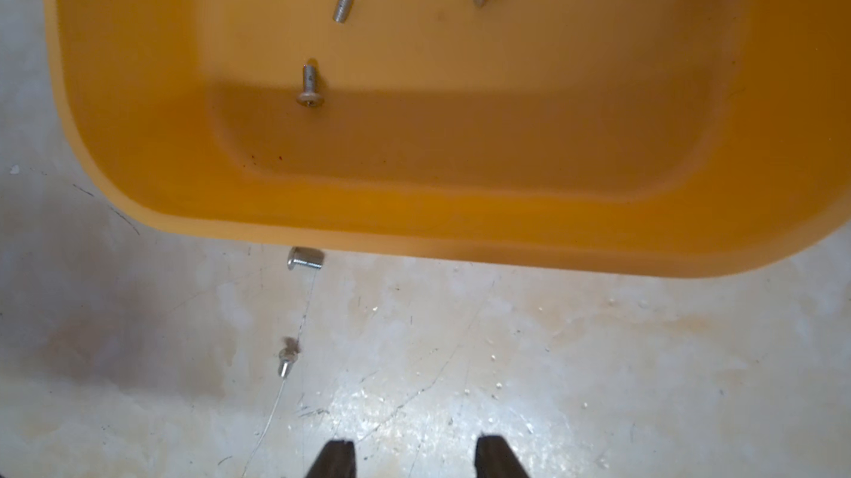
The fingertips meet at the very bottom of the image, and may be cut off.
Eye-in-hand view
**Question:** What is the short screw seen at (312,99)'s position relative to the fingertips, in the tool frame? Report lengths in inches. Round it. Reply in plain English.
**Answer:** About 2 inches to the left, 2 inches up and 5 inches forward.

